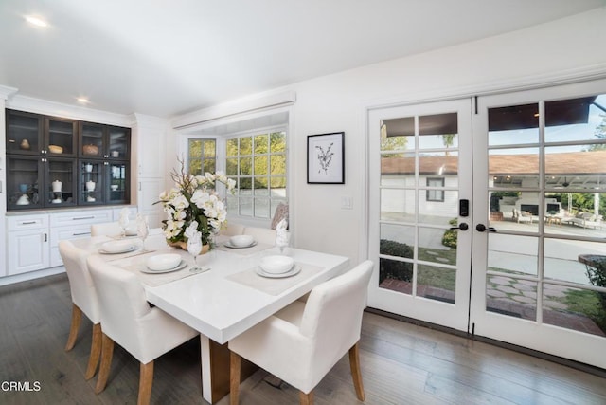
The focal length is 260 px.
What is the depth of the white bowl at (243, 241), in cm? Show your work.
Edge pixels: (228, 241), (254, 241)
Real span ~ 21.6 cm
Apparent span = 254 - 228 = 26 px
Depth = focal length * real span / apparent span = 260 * 21.6 / 26 = 216.0 cm
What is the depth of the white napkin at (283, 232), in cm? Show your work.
Edge pixels: (282, 218), (283, 247)
Real span ~ 19.7 cm
Apparent span = sqrt((283 - 282)**2 + (247 - 218)**2) = 29 px
Depth = focal length * real span / apparent span = 260 * 19.7 / 29 = 176.6 cm
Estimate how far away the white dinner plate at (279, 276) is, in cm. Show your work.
Edge pixels: (256, 273), (300, 271)
Real span ~ 25.3 cm
Apparent span = sqrt((300 - 256)**2 + (273 - 271)**2) = 44 px
Depth = focal length * real span / apparent span = 260 * 25.3 / 44 = 149.5 cm
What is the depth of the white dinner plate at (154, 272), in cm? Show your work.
Edge pixels: (141, 272), (187, 264)
Real span ~ 27.6 cm
Apparent span = sqrt((187 - 141)**2 + (272 - 264)**2) = 47 px
Depth = focal length * real span / apparent span = 260 * 27.6 / 47 = 152.7 cm
